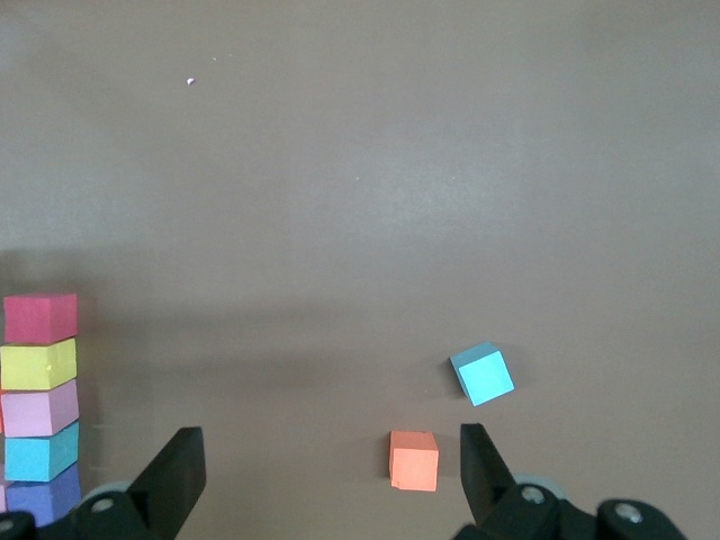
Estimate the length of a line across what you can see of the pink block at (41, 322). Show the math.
Real size ≈ 6.6 cm
Edge pixels: (41, 294), (41, 343)
Apparent size = 343 − 294 = 49 px
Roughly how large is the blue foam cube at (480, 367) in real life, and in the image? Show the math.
Real size ≈ 7.5 cm
Edge pixels: (471, 347), (493, 398)
Apparent size = √((493 − 471)² + (398 − 347)²) = 56 px
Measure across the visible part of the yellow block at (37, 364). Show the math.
Real size ≈ 6.0 cm
Edge pixels: (36, 345), (40, 389)
Apparent size = √((40 − 36)² + (389 − 345)²) = 44 px
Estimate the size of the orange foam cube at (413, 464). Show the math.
Real size ≈ 7.7 cm
Edge pixels: (412, 489), (415, 432)
Apparent size = √((415 − 412)² + (489 − 432)²) = 57 px
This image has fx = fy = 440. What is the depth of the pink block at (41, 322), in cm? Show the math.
Depth = focal length × real size / apparent size = 440 × 6.6 / 49 = 59.3 cm
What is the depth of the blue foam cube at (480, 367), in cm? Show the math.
Depth = focal length × real size / apparent size = 440 × 7.5 / 56 = 58.9 cm
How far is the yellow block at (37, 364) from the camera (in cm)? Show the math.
Depth = focal length × real size / apparent size = 440 × 6.0 / 44 = 60.0 cm
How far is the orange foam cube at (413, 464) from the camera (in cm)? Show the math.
Depth = focal length × real size / apparent size = 440 × 7.7 / 57 = 59.4 cm
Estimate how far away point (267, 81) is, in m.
0.61
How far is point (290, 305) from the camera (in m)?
0.63
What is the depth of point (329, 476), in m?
0.65
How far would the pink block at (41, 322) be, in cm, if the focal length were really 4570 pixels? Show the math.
Depth = focal length × real size / apparent size = 4570 × 6.6 / 49 = 615.6 cm
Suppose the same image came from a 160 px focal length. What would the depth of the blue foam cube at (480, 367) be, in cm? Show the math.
Depth = focal length × real size / apparent size = 160 × 7.5 / 56 = 21.4 cm
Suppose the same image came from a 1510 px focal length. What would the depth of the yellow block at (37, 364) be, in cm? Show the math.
Depth = focal length × real size / apparent size = 1510 × 6.0 / 44 = 205.9 cm
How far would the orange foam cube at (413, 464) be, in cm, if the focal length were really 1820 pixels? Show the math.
Depth = focal length × real size / apparent size = 1820 × 7.7 / 57 = 245.9 cm
